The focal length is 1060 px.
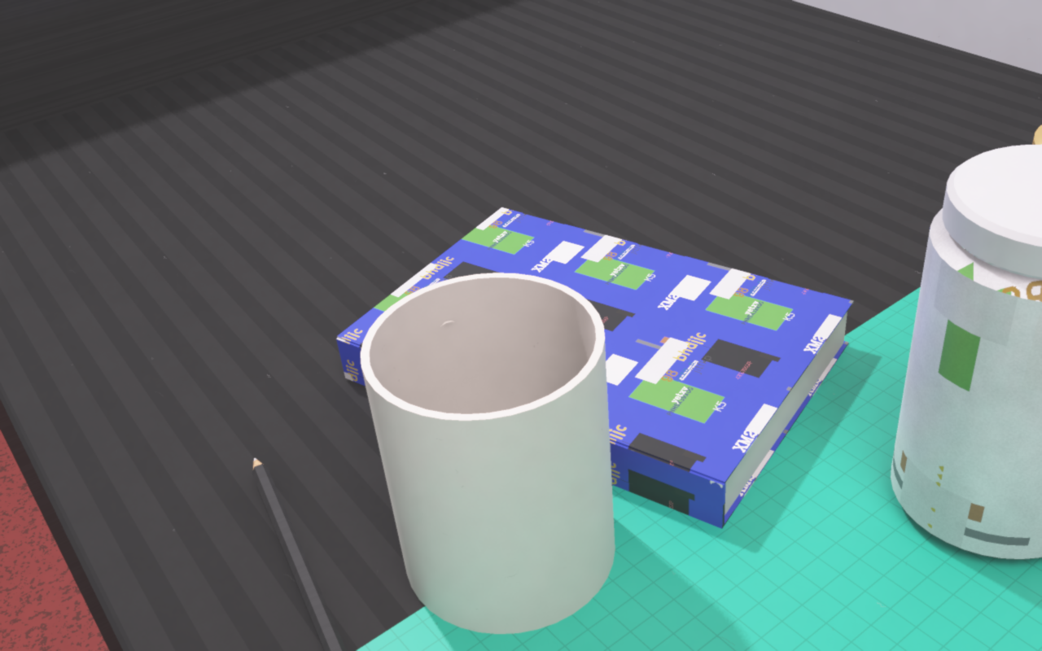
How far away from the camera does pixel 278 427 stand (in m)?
0.51

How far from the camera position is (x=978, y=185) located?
35.8 cm

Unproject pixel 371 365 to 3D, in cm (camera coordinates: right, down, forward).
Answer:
(-5.3, 1.4, 37.5)

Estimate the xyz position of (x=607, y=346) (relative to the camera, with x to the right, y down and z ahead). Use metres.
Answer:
(0.041, 0.010, 0.497)

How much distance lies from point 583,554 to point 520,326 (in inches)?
3.58

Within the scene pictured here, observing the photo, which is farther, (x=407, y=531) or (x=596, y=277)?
(x=596, y=277)

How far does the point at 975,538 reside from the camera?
401 millimetres

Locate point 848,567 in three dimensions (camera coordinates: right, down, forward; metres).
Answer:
(0.128, 0.094, 0.412)

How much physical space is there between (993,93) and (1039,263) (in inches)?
18.39

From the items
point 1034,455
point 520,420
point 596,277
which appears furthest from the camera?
point 596,277

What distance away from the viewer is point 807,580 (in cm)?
40.8

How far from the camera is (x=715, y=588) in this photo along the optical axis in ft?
1.34

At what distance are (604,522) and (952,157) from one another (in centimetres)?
40.8

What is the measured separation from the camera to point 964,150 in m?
0.68

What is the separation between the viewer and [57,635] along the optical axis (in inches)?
61.69

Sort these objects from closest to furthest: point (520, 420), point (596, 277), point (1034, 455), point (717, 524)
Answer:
1. point (520, 420)
2. point (1034, 455)
3. point (717, 524)
4. point (596, 277)

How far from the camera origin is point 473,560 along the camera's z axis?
378 mm

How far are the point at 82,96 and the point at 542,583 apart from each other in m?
0.66

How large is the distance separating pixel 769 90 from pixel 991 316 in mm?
463

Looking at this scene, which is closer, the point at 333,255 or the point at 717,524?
the point at 717,524

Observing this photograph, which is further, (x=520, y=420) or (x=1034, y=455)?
(x=1034, y=455)

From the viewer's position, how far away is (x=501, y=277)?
1.328 ft

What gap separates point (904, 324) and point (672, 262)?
0.12 meters
